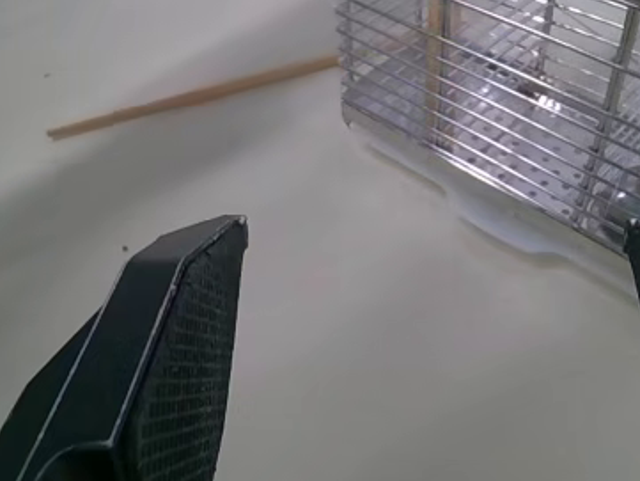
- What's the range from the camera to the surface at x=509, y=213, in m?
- The camera is 0.310 m from the surface at x=509, y=213.
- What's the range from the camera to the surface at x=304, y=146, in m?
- The camera is 0.360 m from the surface at x=304, y=146.
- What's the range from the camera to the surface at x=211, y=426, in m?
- The camera is 0.082 m from the surface at x=211, y=426.
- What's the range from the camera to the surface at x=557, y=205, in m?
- The camera is 0.299 m from the surface at x=557, y=205.
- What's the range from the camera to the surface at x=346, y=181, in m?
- The camera is 0.341 m from the surface at x=346, y=181.
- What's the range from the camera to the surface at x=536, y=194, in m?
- The camera is 0.305 m from the surface at x=536, y=194.
